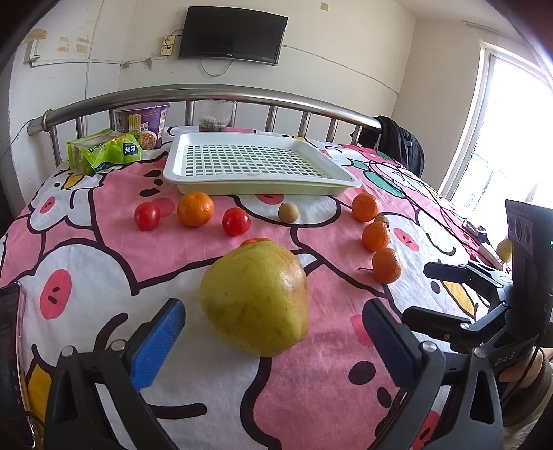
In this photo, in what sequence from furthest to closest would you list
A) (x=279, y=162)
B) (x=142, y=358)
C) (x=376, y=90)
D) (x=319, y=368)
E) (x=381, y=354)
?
(x=376, y=90) → (x=279, y=162) → (x=319, y=368) → (x=381, y=354) → (x=142, y=358)

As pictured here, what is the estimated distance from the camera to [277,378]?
0.12 metres

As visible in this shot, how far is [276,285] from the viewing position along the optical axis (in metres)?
0.11

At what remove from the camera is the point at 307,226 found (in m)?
0.27

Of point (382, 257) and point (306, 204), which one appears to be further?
point (306, 204)

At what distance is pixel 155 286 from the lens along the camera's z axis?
0.16 m

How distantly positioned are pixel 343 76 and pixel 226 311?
2.10 metres

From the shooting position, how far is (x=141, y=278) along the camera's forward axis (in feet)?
0.52

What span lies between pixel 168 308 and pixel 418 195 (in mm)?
656

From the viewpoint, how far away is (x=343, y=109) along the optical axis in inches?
27.71

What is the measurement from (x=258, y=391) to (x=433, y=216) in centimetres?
52.9

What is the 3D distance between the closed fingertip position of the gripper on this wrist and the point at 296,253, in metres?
0.10

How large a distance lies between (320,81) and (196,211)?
73.47 inches

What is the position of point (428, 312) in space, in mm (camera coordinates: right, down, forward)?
(105, 50, 109)

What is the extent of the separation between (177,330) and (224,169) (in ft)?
0.93

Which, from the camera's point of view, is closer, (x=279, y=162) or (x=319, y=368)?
(x=319, y=368)

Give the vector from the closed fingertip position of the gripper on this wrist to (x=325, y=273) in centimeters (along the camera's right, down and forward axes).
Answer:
(5.3, 0.1, 7.8)

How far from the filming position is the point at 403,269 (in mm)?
239

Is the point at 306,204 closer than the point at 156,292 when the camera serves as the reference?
No

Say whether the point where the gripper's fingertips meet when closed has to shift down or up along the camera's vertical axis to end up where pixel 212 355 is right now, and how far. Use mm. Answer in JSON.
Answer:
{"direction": "down", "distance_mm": 45}

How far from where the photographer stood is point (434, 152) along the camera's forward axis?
4.723ft

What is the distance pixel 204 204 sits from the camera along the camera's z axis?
0.21 metres

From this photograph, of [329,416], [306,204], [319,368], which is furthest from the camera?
[306,204]

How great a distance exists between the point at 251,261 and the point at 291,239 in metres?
0.13

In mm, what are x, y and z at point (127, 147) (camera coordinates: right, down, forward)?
(-257, -159, 285)

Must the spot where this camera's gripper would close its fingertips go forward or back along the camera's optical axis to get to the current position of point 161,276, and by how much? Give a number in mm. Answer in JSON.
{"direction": "forward", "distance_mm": 35}

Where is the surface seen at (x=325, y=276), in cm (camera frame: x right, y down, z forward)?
(5.2, 3.8, 20.6)
